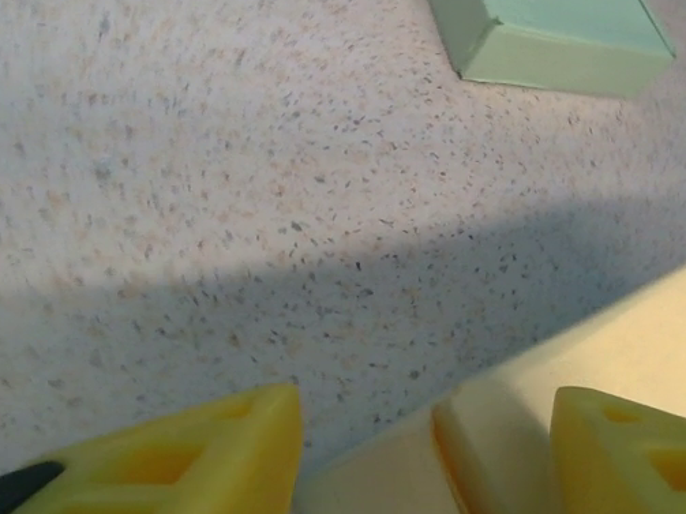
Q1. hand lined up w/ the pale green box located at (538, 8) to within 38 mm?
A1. no

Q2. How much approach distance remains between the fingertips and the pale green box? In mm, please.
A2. 254 mm

